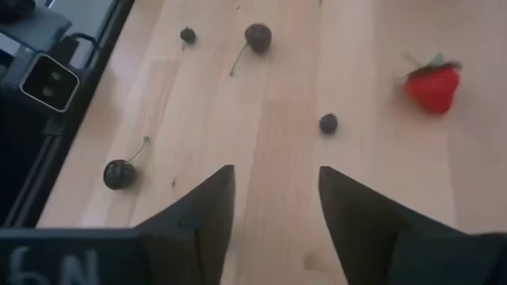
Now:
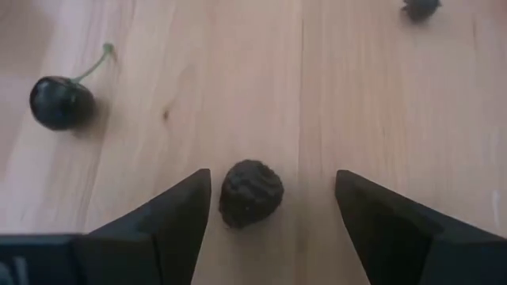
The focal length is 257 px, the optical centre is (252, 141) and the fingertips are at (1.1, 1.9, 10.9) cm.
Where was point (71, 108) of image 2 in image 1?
[124, 177]
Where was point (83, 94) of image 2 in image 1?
[131, 169]
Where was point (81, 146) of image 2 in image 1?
[126, 199]
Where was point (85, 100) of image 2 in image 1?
[131, 172]
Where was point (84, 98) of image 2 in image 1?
[131, 172]
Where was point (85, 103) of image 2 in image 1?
[131, 174]
